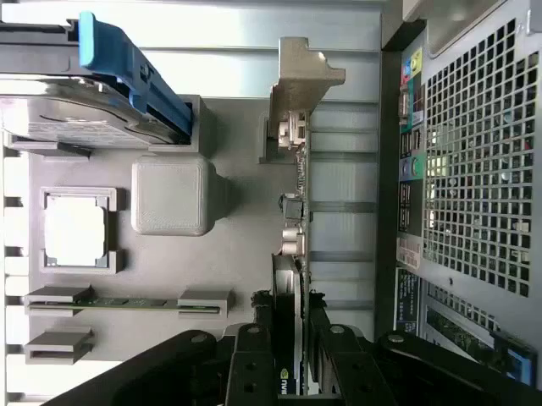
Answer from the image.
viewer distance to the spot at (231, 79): 25.8 centimeters.
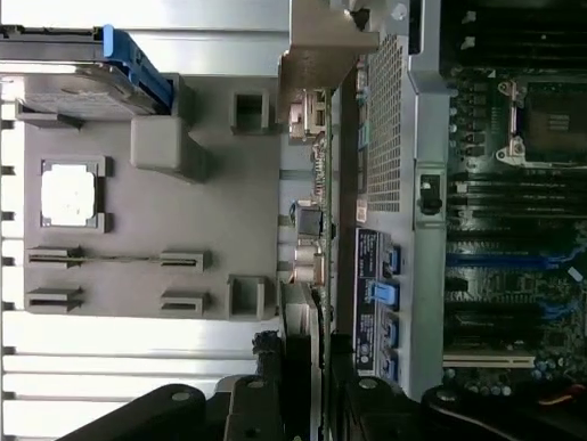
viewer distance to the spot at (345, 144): 37.5 centimeters.
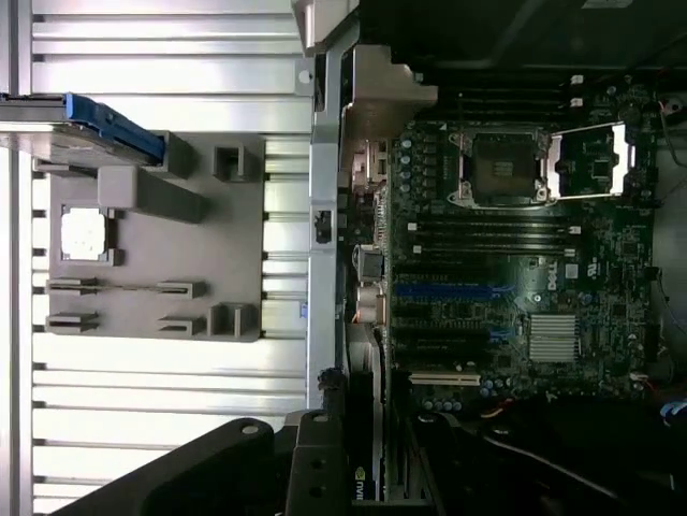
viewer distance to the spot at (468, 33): 33.9 centimeters.
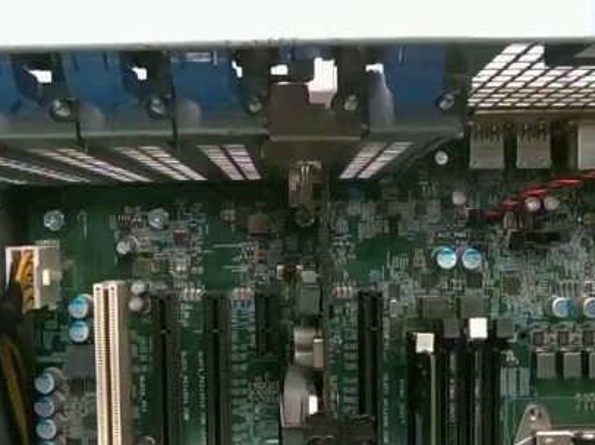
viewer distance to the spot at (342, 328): 23.1 centimeters.
